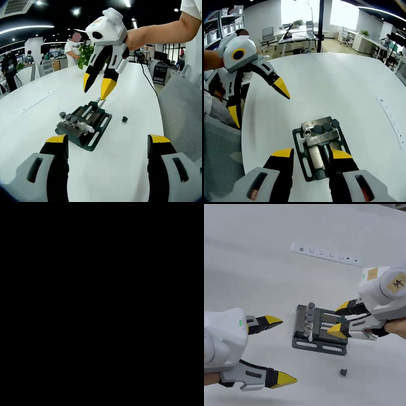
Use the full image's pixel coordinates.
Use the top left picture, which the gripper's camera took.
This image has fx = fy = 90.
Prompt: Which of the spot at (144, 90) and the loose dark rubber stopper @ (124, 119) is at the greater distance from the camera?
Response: the spot at (144, 90)

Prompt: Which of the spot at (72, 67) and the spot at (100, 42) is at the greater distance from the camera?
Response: the spot at (72, 67)

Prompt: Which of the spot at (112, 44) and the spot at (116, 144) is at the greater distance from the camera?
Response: the spot at (116, 144)

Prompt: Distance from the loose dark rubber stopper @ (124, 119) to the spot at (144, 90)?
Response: 314mm or so.

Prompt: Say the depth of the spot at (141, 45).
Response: The spot at (141, 45) sits about 178mm away.

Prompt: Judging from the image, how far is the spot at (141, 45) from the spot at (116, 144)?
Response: Roughly 266mm.

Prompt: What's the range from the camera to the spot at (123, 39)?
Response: Close to 160mm.

